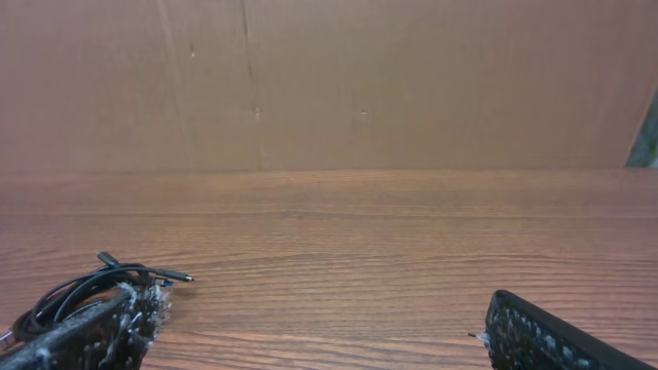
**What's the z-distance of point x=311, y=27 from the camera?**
about 53.9 centimetres

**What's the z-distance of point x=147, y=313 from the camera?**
about 9.2 centimetres

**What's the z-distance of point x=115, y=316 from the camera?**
about 7.7 centimetres

